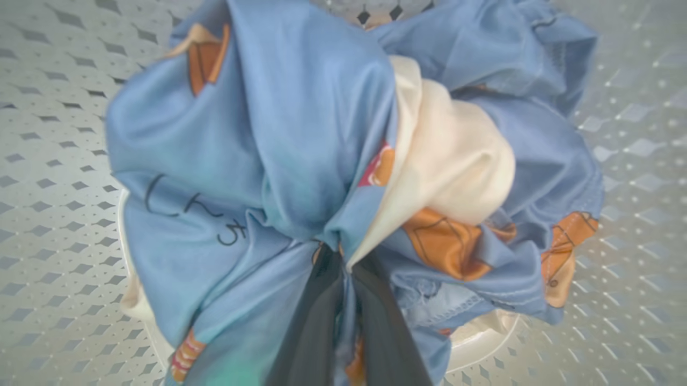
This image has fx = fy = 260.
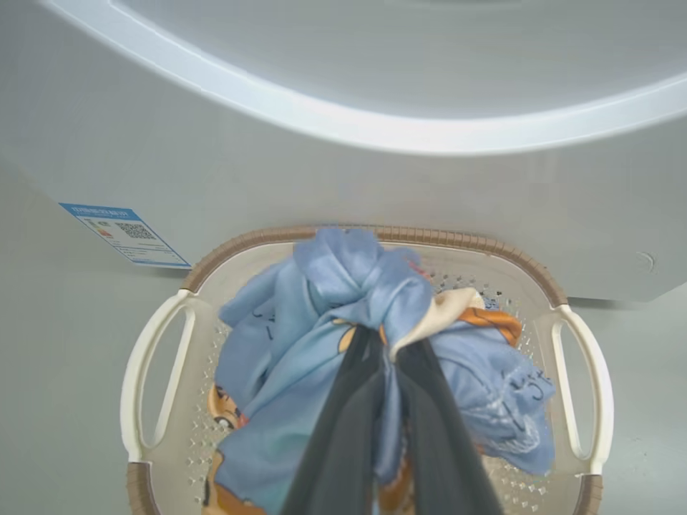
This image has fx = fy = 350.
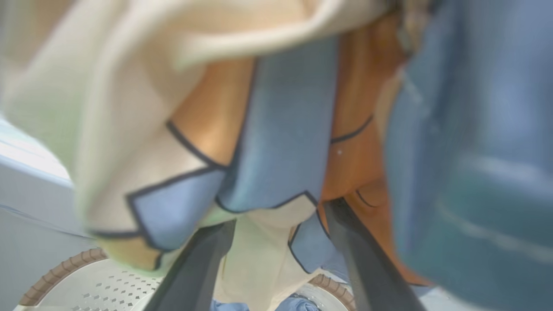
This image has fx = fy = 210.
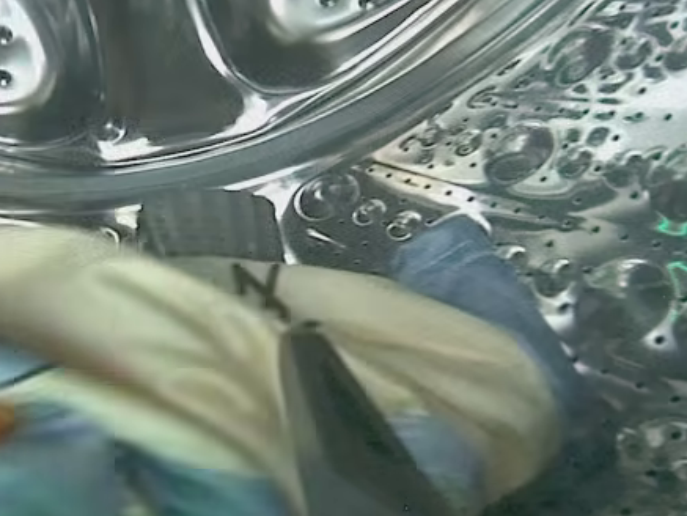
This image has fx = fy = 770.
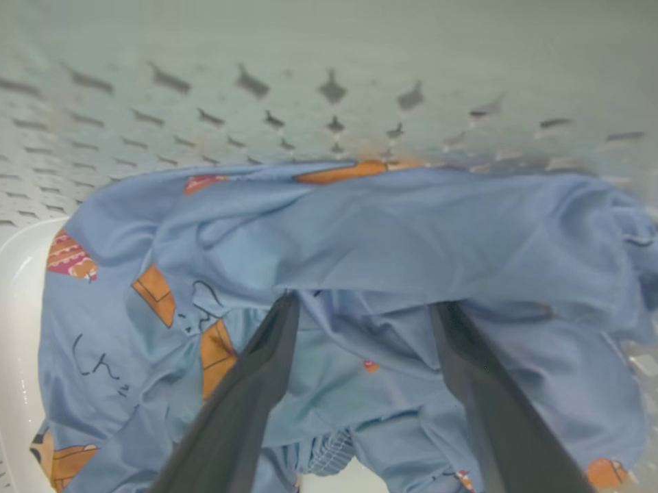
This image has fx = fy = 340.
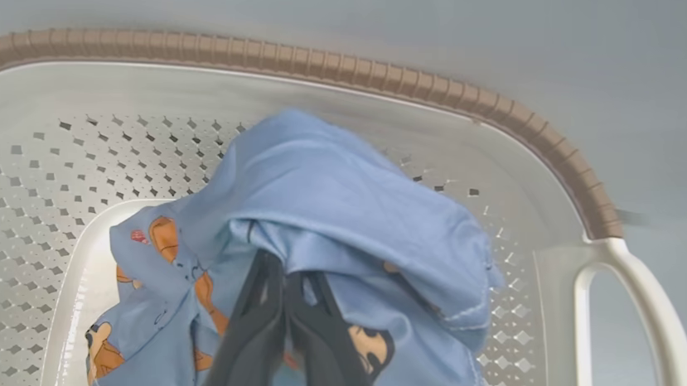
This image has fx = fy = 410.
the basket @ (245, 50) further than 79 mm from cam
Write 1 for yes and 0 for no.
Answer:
1
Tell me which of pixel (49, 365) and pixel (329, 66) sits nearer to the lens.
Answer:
pixel (329, 66)
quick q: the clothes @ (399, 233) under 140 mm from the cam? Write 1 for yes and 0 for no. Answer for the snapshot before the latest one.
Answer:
1
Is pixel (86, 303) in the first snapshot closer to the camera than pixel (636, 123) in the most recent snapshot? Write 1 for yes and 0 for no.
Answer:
1
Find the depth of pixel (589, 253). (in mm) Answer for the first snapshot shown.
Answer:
114
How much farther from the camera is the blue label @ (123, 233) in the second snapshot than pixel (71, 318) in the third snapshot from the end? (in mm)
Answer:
156
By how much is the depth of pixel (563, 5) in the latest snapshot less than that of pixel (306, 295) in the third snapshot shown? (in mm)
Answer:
80
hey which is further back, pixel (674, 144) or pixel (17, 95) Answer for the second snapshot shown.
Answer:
pixel (17, 95)
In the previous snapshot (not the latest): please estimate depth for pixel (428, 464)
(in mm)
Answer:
118
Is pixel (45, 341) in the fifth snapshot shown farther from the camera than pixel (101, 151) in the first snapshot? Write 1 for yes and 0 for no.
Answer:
1
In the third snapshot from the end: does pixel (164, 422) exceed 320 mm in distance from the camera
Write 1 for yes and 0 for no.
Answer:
0
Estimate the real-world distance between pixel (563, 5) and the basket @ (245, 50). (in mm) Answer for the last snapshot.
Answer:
101
